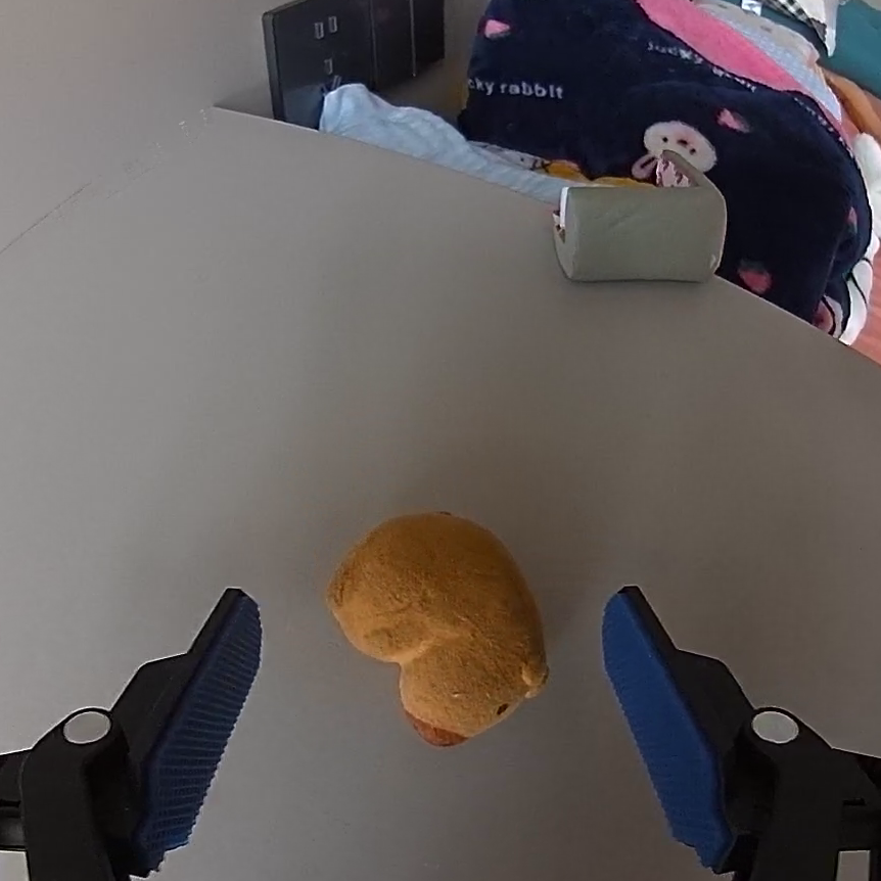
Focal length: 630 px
For the small brown plush toy at pixel (x=443, y=630) to get to the grey-green folded packet at pixel (x=637, y=234), it must be dragged across the image to the right.
The grey-green folded packet at pixel (x=637, y=234) lies, in relation to the dark wall socket panel at pixel (x=352, y=32), on the right side of it in the image.
the small brown plush toy at pixel (x=443, y=630) is the destination; in depth from the camera, the grey-green folded packet at pixel (x=637, y=234) goes closer
The small brown plush toy at pixel (x=443, y=630) is the target; the vertical direction the dark wall socket panel at pixel (x=352, y=32) needs to travel in the image is down.
the small brown plush toy at pixel (x=443, y=630) is the destination; in depth from the camera, the dark wall socket panel at pixel (x=352, y=32) goes closer
Vertical direction of the grey-green folded packet at pixel (x=637, y=234) from the small brown plush toy at pixel (x=443, y=630) in the frame: up
